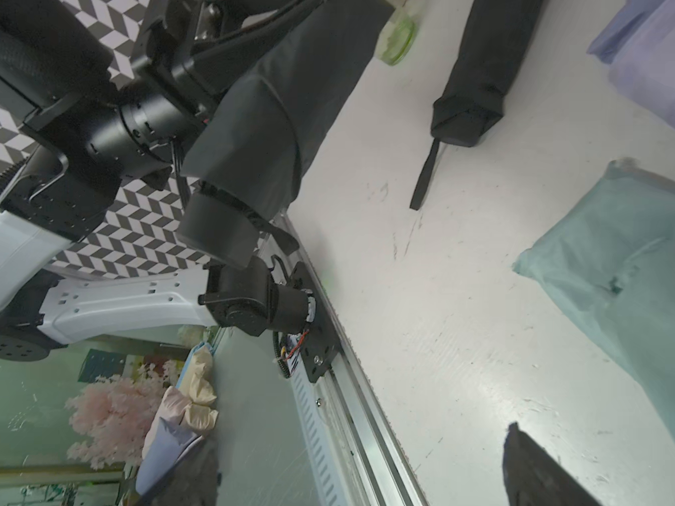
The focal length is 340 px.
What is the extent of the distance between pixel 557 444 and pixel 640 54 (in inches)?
8.70

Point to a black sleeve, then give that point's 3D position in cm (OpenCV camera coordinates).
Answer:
(280, 79), at (-2.9, -8.3, 17.3)

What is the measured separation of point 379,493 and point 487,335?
0.173 metres

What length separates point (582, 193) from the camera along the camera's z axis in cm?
23.6

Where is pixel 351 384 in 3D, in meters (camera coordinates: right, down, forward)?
(0.016, 0.140, 0.376)

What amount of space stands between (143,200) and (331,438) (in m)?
0.513

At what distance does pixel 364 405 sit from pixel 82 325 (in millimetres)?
346

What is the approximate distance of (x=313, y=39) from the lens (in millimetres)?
180

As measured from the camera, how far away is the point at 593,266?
20.4 centimetres

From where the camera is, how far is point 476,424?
0.812ft

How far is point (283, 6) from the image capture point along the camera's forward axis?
0.196 metres

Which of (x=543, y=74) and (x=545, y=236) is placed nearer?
(x=545, y=236)

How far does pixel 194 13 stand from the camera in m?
0.199

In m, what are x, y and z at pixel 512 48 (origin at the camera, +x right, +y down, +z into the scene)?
(0.149, -0.162, 0.291)

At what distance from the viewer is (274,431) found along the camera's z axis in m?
0.482

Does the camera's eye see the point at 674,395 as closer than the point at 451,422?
Yes

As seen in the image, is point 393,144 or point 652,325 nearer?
point 652,325

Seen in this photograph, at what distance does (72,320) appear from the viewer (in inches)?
15.19

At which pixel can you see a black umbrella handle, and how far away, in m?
(217,231), 0.162 m
